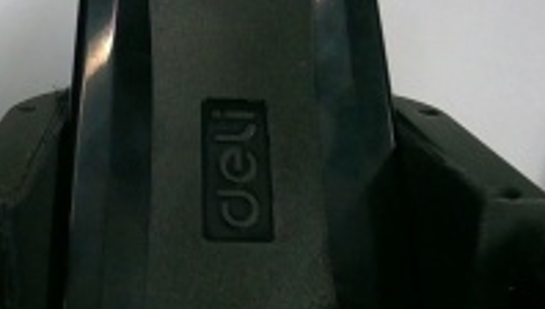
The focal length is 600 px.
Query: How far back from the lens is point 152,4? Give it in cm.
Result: 8.6 cm
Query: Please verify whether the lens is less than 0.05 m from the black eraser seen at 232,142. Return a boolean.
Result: False
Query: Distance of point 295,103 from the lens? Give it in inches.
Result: 3.4 in
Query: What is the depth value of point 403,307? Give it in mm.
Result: 79 mm
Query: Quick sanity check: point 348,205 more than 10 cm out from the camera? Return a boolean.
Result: False
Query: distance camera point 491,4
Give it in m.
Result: 0.220 m
